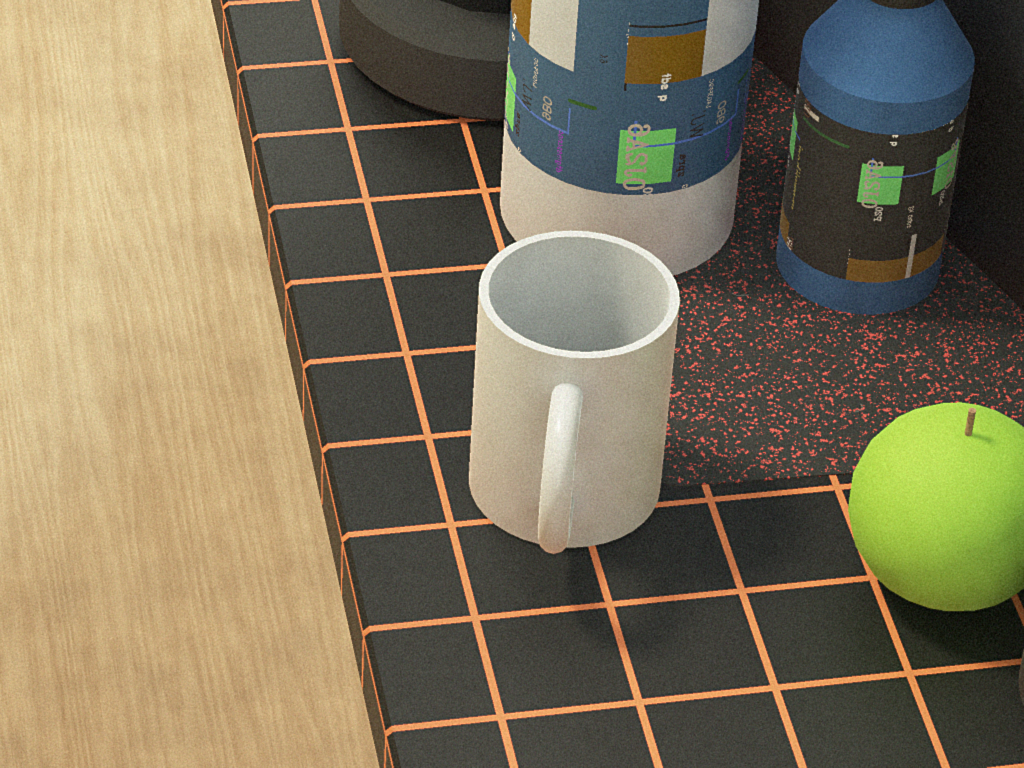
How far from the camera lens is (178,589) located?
7.700 ft

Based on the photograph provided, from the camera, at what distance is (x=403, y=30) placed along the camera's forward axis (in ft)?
4.269

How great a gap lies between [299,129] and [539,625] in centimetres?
28.0

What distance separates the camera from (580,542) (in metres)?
1.136

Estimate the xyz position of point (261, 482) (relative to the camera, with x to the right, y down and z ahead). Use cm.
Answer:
(-17.9, 7.0, 243.4)

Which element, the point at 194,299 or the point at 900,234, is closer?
the point at 900,234

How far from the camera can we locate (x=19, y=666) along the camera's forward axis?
228.4cm

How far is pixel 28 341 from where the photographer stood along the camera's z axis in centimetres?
253.9

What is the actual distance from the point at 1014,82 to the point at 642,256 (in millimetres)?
170

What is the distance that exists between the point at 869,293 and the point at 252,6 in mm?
296

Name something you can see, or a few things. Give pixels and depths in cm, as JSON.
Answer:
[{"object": "mug", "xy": [571, 410], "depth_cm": 107.8}]

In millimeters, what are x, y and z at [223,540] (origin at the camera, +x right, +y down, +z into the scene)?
(-202, 110, 2386)

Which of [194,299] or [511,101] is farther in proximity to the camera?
[194,299]

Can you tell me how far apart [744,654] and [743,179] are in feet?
0.833

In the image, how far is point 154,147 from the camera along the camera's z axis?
2.727 metres

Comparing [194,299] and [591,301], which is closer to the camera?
[591,301]

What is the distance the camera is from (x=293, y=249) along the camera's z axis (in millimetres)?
1251

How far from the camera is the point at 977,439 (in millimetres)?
1092
